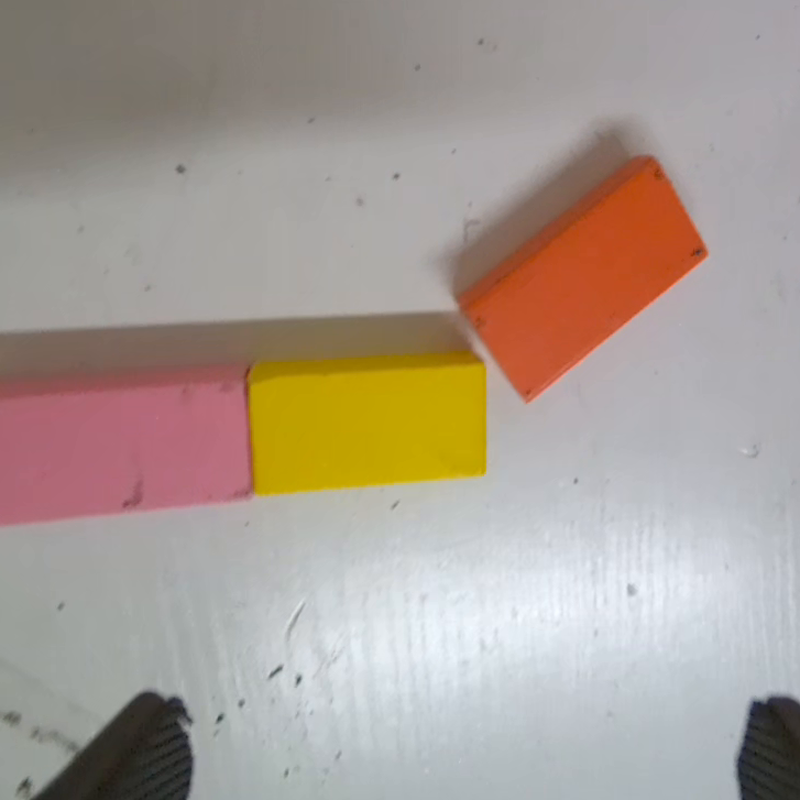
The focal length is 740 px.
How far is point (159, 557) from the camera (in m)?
0.186
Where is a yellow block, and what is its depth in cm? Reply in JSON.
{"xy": [381, 420], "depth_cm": 17.8}
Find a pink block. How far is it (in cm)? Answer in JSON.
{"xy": [73, 448], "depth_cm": 16.4}
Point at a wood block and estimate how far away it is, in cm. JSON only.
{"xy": [594, 270], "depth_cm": 18.3}
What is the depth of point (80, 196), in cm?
17.0
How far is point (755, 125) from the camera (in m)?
0.201
